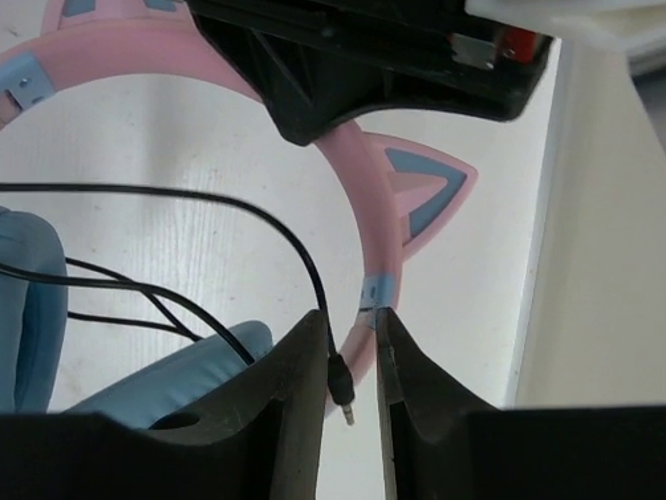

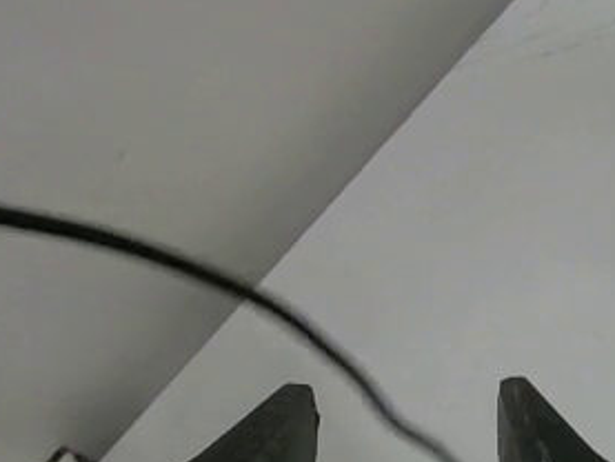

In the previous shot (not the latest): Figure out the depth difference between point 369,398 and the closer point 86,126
15.1 centimetres

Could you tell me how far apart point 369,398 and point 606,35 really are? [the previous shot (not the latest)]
49.6 centimetres

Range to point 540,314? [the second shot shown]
59.0 centimetres

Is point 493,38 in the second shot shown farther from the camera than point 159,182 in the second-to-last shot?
yes

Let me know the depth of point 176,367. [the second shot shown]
98.7 centimetres

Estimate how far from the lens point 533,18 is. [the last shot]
84.2 centimetres

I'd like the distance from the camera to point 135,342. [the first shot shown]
43.7 centimetres

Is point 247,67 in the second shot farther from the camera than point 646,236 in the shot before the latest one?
yes

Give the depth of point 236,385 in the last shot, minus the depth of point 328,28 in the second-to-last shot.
68.3 centimetres

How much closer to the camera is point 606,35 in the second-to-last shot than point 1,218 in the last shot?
77.8 centimetres

